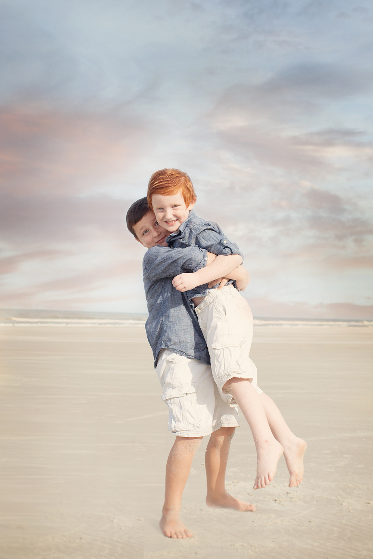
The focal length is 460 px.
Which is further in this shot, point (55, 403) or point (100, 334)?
point (100, 334)

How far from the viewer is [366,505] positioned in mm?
2404

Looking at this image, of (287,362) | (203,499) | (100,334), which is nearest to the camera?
(203,499)

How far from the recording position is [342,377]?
21.0 ft

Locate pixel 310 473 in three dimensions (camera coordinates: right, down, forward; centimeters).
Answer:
(78, 122, 289)

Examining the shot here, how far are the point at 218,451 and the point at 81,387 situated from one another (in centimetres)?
329

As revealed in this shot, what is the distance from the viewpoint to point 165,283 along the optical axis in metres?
2.35

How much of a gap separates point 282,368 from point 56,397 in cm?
367

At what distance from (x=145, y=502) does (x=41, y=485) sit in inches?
25.2

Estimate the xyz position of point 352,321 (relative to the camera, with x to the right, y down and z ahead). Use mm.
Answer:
(15903, 4016, 43938)

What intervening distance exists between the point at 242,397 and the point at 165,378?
404 millimetres

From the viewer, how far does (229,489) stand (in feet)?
8.76

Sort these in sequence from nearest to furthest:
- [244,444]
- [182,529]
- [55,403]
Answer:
[182,529], [244,444], [55,403]

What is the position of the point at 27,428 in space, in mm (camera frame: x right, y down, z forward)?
(-1291, 1212, 3725)

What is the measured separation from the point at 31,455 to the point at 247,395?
183 centimetres

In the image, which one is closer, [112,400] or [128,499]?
[128,499]

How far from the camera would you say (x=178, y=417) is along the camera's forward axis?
2.19m

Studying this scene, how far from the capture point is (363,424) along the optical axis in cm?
397

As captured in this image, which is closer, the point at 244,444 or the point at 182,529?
the point at 182,529

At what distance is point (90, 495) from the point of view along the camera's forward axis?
254 cm

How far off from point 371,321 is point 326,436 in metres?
38.5

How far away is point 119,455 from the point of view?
10.2 ft

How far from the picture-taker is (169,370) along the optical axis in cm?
223
